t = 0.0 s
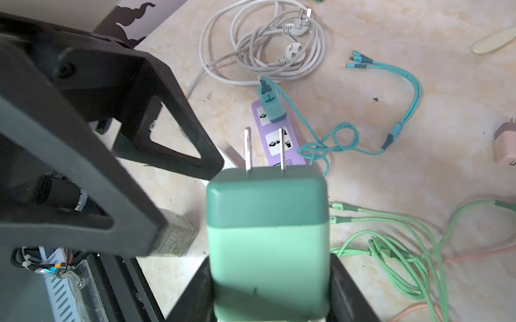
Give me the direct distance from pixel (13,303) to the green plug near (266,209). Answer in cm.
54.6 centimetres.

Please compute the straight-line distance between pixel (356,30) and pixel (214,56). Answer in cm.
28.5 centimetres.

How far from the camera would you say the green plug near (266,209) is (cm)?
7.8 centimetres.

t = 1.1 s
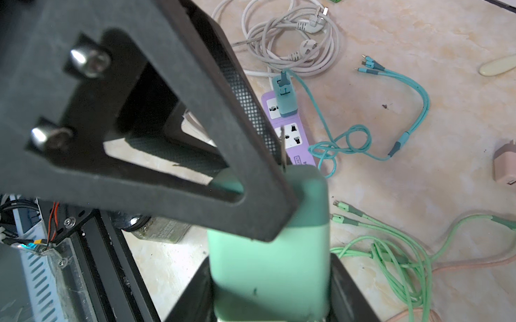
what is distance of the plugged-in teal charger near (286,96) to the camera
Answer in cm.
30.0 centimetres.

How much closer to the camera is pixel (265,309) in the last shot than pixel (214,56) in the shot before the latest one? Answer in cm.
39.9 centimetres.

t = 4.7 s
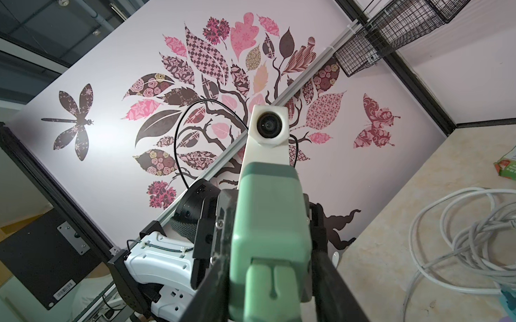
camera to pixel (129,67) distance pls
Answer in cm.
71.6 centimetres.

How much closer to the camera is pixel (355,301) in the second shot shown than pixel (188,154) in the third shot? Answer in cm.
67.4 centimetres.

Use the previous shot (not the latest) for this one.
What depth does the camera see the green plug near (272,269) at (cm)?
8.0 centimetres.

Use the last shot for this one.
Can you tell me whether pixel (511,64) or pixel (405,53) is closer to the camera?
Pixel (511,64).

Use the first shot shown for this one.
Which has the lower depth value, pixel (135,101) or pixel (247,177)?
Pixel (247,177).

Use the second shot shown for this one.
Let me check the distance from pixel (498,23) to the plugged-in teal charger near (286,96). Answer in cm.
40.5 centimetres.

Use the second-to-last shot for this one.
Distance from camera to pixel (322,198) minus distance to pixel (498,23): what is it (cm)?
-28.3 centimetres.

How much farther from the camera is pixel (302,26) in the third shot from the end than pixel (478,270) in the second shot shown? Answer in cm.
14.4 centimetres.

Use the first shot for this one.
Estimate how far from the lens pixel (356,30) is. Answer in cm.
39.6 centimetres.

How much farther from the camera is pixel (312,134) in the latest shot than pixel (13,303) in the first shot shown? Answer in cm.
34.2 centimetres.

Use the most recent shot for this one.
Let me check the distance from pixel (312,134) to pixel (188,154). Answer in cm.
39.8 centimetres.

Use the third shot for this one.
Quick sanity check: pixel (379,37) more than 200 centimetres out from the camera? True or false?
False.

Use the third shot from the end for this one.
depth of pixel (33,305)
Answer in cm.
40.5 centimetres.

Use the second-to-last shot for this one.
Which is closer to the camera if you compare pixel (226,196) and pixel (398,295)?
Pixel (226,196).

